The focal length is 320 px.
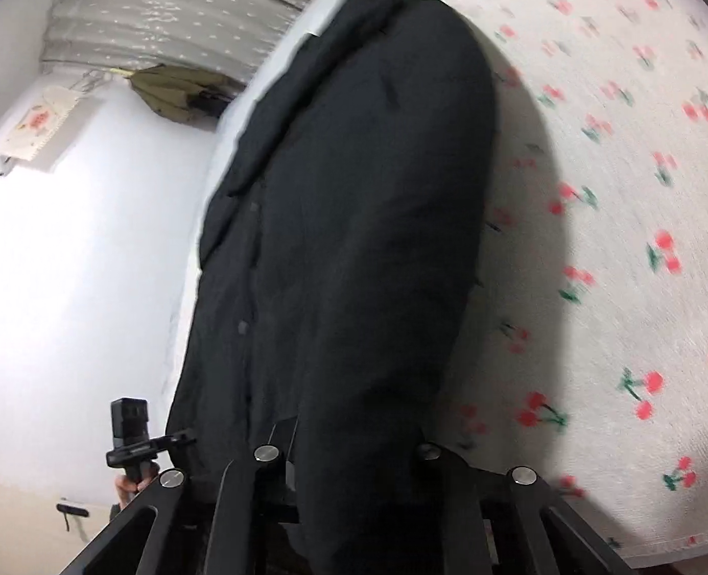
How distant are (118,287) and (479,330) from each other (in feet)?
6.008

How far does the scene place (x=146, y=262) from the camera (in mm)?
1536

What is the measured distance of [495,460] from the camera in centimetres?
11.1

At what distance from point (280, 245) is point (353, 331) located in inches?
8.05

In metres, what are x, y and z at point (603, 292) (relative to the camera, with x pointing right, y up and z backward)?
(0.096, 0.000, -0.093)

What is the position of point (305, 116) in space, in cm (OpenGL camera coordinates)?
(-5.4, 19.5, -31.6)

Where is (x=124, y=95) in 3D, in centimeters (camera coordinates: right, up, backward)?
(-192.7, 170.3, -176.3)

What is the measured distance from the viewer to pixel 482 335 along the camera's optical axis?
0.135 meters

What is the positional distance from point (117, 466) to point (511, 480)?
1.703 feet

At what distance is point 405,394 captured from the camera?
0.088 metres

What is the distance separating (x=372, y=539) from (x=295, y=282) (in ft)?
0.671

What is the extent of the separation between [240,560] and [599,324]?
132 millimetres

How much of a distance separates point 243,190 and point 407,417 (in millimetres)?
439

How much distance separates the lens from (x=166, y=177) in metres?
1.818

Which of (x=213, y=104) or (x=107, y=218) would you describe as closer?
(x=107, y=218)

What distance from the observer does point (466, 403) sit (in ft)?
0.431

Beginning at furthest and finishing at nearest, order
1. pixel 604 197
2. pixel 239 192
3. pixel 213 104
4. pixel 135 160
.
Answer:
1. pixel 213 104
2. pixel 135 160
3. pixel 239 192
4. pixel 604 197

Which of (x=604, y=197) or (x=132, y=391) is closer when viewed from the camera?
(x=604, y=197)

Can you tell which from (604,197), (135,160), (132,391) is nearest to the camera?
(604,197)

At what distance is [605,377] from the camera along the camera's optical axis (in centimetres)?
8.5

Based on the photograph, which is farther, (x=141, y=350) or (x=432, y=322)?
(x=141, y=350)

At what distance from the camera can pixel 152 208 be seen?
1678mm

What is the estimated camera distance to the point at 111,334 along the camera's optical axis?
4.160ft
